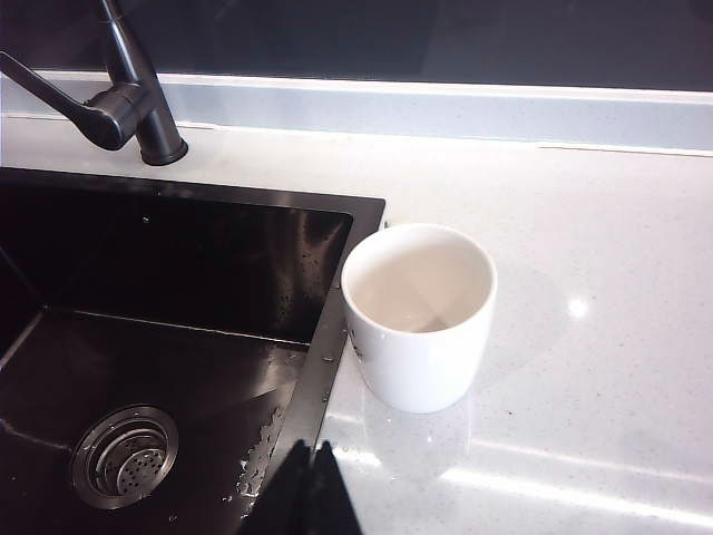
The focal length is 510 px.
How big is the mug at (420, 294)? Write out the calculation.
Physical size ~ 11.7 cm
Endpoints: (410, 224), (438, 410)
Apparent size = sqrt((438 - 410)**2 + (410 - 224)**2) = 188 px
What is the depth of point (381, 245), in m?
0.31
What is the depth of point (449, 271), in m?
0.32
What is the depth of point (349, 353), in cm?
35.6
